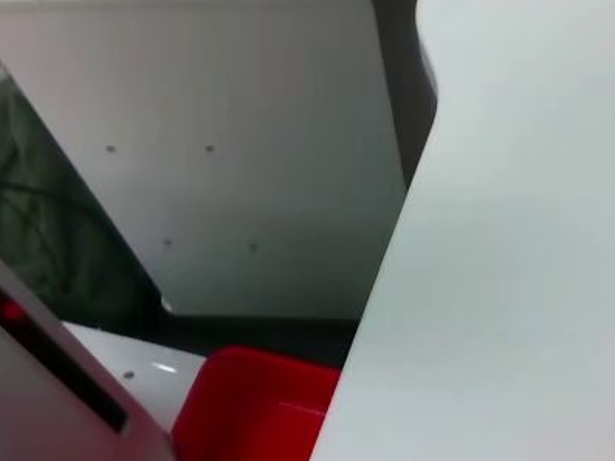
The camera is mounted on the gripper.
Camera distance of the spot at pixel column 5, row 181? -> 115.0 centimetres
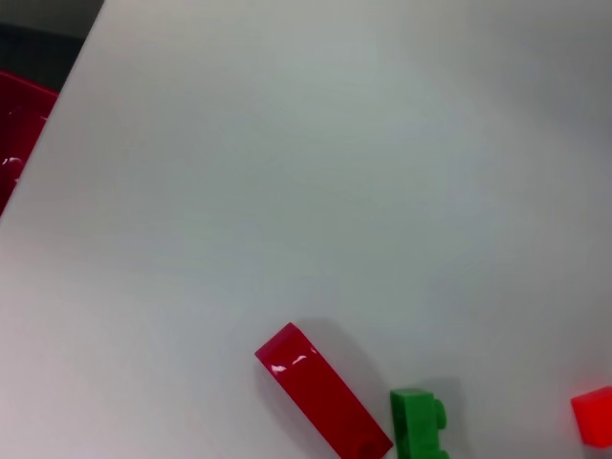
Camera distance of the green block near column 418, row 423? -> 17.3 centimetres
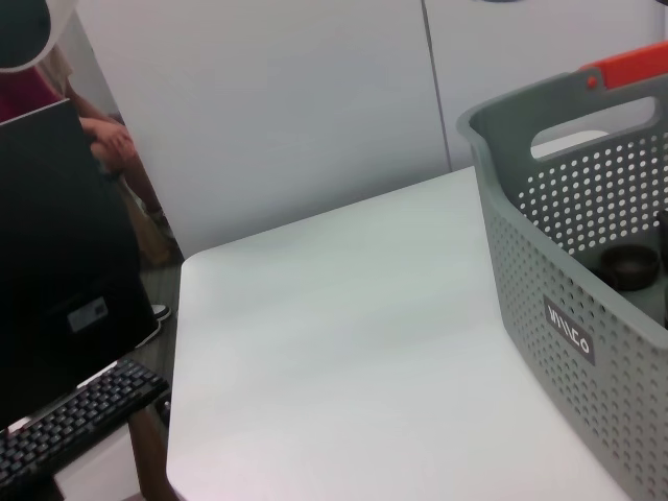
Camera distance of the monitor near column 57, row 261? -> 78.0 centimetres
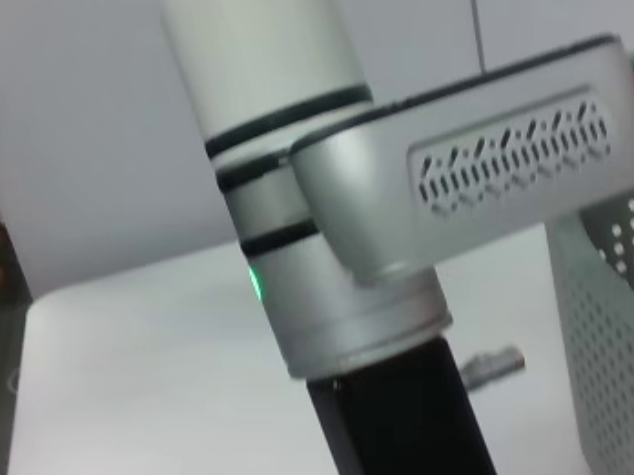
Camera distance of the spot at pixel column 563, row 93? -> 33.2 centimetres
